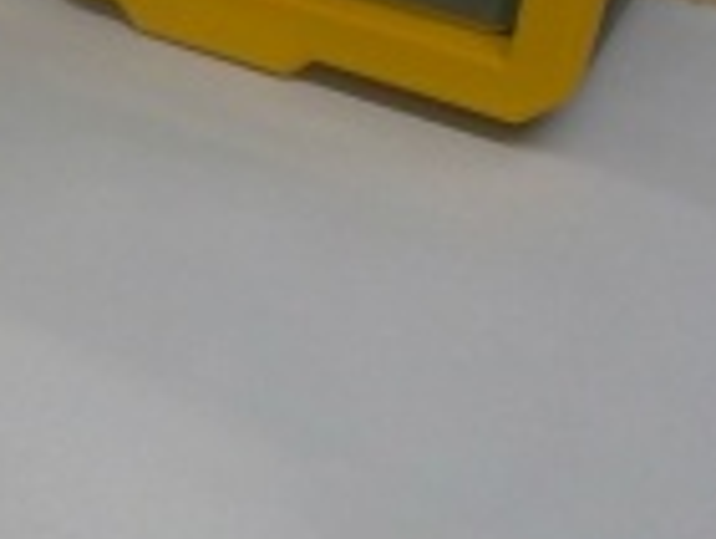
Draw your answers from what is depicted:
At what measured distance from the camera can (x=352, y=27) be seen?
293 millimetres

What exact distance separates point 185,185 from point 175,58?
0.211 feet

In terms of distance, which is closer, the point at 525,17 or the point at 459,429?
the point at 459,429

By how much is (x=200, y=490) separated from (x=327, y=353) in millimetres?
45

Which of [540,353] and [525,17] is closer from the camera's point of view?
[540,353]

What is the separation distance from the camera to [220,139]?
0.933 feet

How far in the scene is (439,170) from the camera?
286mm

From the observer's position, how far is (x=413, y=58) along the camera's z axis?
0.29m

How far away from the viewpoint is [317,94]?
0.31 meters

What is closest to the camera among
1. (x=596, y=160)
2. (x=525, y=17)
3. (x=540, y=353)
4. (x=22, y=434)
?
(x=22, y=434)

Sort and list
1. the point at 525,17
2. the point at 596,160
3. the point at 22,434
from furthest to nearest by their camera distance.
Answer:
the point at 596,160 → the point at 525,17 → the point at 22,434

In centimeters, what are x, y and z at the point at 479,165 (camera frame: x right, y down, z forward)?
(3.1, -2.7, 28.9)

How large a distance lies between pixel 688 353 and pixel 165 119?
0.463 ft

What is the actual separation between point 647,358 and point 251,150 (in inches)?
4.31

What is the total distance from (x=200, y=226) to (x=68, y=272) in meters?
0.03

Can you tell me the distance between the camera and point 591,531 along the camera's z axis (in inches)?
7.86

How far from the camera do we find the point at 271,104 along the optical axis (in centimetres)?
30.1

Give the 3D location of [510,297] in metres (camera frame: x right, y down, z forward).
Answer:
(0.033, 0.006, 0.248)

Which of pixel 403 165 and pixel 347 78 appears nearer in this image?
pixel 403 165

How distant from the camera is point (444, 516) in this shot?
0.648ft

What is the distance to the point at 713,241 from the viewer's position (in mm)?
275

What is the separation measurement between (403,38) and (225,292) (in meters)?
0.09

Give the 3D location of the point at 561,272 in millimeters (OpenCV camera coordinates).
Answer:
(46, 0, 258)
